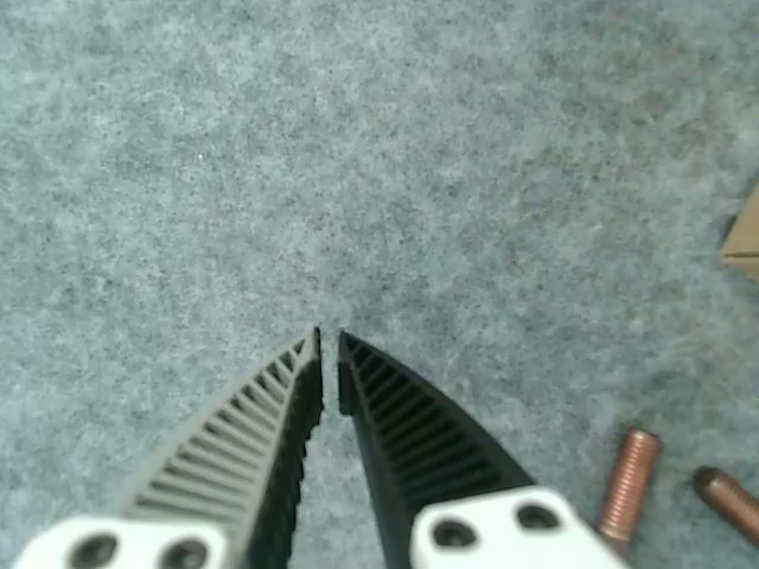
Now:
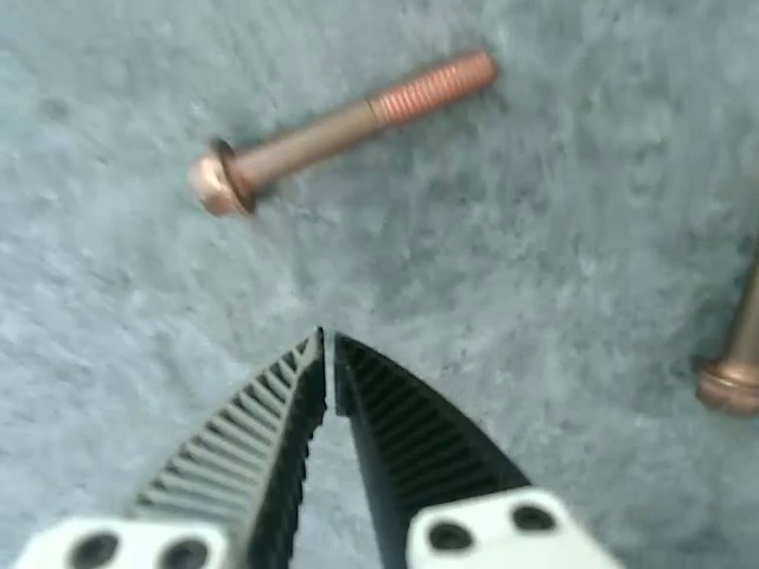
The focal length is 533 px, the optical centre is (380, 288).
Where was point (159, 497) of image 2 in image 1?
on the gripper
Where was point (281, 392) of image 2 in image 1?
on the gripper
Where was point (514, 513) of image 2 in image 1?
on the gripper
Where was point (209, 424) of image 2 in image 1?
on the gripper
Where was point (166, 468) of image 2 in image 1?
on the gripper
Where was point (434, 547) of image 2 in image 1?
on the gripper
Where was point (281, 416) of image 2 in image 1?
on the gripper
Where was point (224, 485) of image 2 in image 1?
on the gripper
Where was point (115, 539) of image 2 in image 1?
on the gripper
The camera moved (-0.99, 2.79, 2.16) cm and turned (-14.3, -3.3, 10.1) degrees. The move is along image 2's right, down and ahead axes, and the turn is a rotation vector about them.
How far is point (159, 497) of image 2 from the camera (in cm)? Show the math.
In image 1: it moves with the camera, so can't triangulate
Estimated depth ≈ 8.1 cm
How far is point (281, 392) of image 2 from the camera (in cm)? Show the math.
In image 1: it moves with the camera, so can't triangulate
Estimated depth ≈ 10.0 cm
